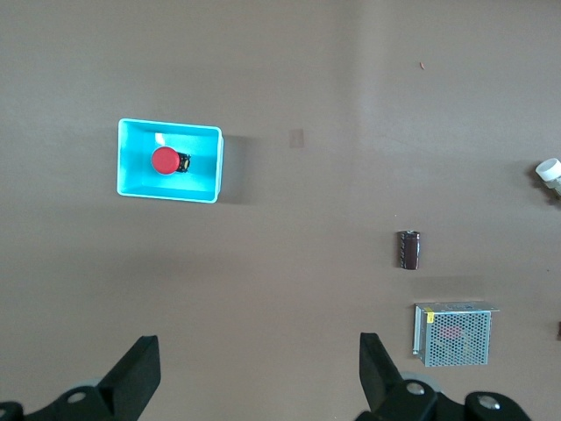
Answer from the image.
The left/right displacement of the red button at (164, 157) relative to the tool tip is 6.1 inches to the left.
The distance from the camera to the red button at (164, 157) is 18.6 inches.
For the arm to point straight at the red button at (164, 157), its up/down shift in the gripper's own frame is 4.5 inches up.
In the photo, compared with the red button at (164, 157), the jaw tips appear lower.
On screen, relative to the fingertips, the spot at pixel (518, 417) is lower.
